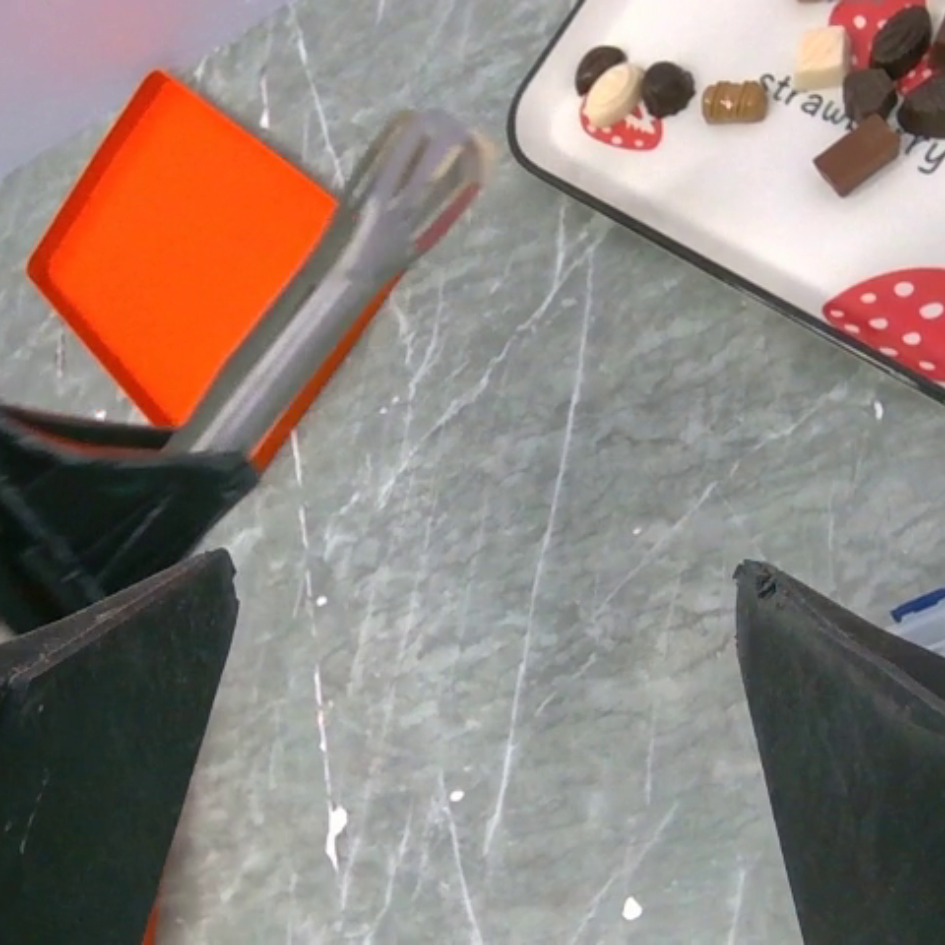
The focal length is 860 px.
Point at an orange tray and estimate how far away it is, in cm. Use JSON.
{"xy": [189, 221], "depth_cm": 63.8}
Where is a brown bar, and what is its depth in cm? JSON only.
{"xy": [867, 148], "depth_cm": 40.7}
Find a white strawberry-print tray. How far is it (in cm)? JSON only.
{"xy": [920, 266], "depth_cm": 40.1}
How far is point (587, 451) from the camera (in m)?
0.462
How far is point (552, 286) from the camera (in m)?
0.491
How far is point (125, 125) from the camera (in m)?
0.682
